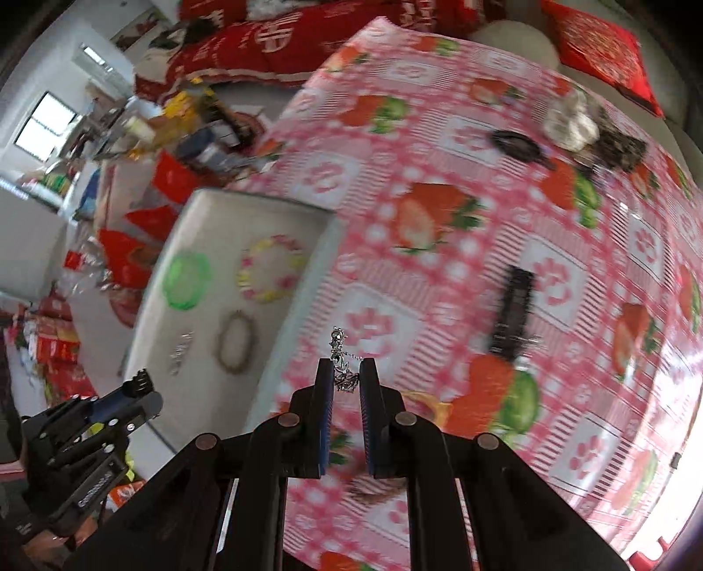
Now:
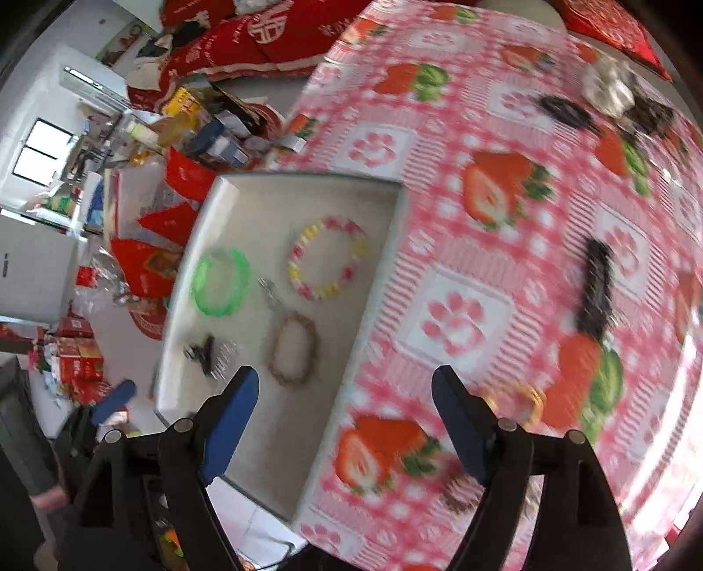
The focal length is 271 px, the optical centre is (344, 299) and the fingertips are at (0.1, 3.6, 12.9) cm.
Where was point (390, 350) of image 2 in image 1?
[311, 350]
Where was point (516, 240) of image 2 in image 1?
[435, 265]
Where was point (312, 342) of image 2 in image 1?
[251, 338]
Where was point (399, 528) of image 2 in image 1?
[316, 514]
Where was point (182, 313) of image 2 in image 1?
[152, 305]
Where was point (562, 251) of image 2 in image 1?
[481, 277]
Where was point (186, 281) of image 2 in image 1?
[159, 277]
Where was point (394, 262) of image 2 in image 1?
[321, 278]
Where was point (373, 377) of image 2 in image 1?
[295, 371]
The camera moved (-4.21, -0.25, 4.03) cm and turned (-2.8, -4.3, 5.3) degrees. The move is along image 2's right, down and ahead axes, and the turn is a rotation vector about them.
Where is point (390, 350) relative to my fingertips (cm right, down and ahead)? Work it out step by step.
Same point in image 1: (311, 350)
Lens distortion: small
With the camera's turn undone = (311, 350) rotated by (2.8, 4.3, -5.3) degrees = (336, 338)
Parallax in x = 336 - 390 = -54 px
Pixels from centre = 336 - 344 = -8 px
Depth = (focal length * move right - pixels from centre * move ahead) / parallax = (271 * (-4.21) - (-8) * 4.03) / (-54) = (-1140.91 - (-32.24)) / (-54) = -1108.67 / (-54) = 20.5 cm
Right of the camera = (x - centre x) * depth / focal length = (390 - 344) * 20.5 / 271 = 3.5 cm
Down from the camera = (y - centre y) * depth / focal length = (350 - 299) * 20.5 / 271 = 3.9 cm
Offset = (right, down, depth) - fingertips = (3.5, 3.9, 20.5) - (0.1, 3.6, 12.9) = (3.4, 0.3, 7.6) cm
Between the fingers? no
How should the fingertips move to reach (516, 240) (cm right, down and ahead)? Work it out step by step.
Same point in image 1: (435, 265)
Lens distortion: too large to triangulate
Depth: about 17.5 cm
Right of the camera: about 13.3 cm
Down from the camera: about -4.6 cm
Offset = (right, down, depth) - fingertips = (13.3, -4.6, 17.5) - (0.1, 3.6, 12.9) = (13.2, -8.2, 4.6) cm
Between the fingers? no
